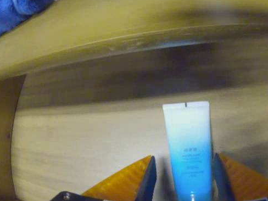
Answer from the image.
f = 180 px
Q1. in the picture how much farther away the wooden drawer located at (60, 144) is than the countertop located at (160, 8)
I need it in cm.
A1. 11.7

Q2. Camera-to-pixel (40, 142) range in cm?
A2. 22.1

Q3. Guess how far pixel (119, 165) is from the lens. I need it in cm.
A3. 17.9

Q4. Which is at less depth: pixel (179, 150) or pixel (164, 75)?
A4. pixel (179, 150)

